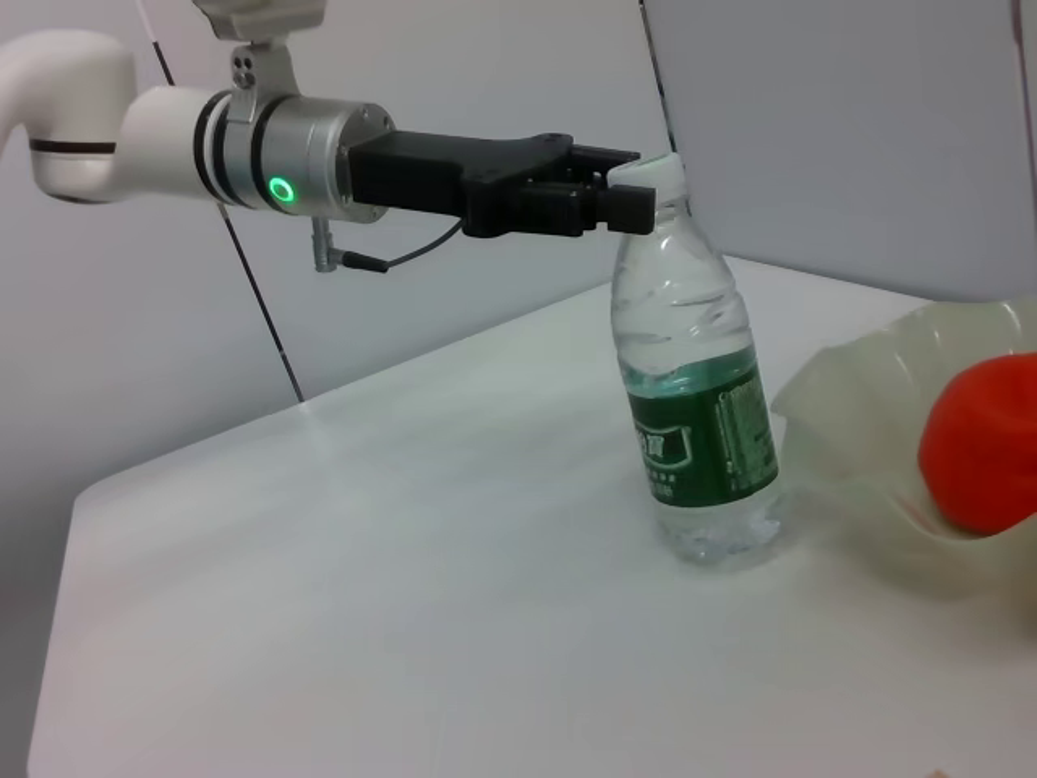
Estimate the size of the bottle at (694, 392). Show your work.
Real size ~ 18.4 cm
Edge pixels: (646, 161), (731, 565)
Apparent size = sqrt((731 - 646)**2 + (565 - 161)**2) = 413 px
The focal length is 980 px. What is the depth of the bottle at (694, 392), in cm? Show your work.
Distance = focal length * real size / apparent size = 980 * 18.4 / 413 = 43.7 cm
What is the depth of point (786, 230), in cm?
81.8
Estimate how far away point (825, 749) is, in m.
0.330
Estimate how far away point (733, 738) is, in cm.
34.5
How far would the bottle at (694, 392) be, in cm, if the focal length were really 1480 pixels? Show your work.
Distance = focal length * real size / apparent size = 1480 * 18.4 / 413 = 65.9 cm
